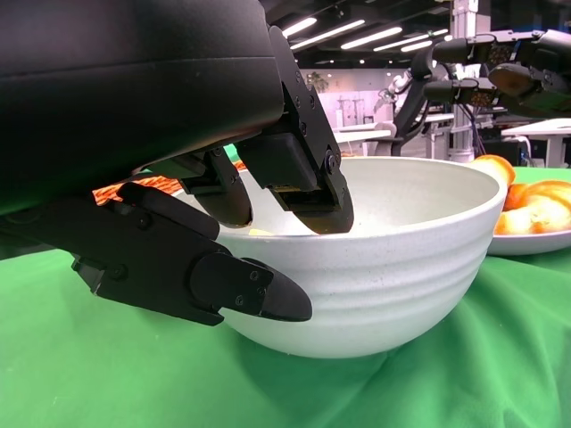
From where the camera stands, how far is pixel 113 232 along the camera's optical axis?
0.253ft

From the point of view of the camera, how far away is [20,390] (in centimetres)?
21.0

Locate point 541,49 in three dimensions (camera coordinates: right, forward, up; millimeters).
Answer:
(210, 290, 139)

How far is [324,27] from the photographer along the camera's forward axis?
17.701 ft

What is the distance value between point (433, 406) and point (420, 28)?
6.745 metres

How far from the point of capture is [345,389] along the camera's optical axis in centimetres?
18.0

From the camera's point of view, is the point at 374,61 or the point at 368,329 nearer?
the point at 368,329

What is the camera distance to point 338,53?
17.728 feet

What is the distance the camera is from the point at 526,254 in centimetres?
29.4

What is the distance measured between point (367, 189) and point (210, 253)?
0.203m

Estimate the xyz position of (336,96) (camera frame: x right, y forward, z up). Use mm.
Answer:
(706, 5416, 1834)

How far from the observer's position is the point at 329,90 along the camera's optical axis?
5.421m

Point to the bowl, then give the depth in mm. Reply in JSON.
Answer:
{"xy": [393, 259], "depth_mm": 127}

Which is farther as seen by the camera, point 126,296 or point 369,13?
point 369,13

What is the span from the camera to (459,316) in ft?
0.721

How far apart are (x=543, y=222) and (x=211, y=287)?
0.312 m

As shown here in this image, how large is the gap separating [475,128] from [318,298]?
2.784 metres

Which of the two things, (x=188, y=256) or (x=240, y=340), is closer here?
(x=188, y=256)
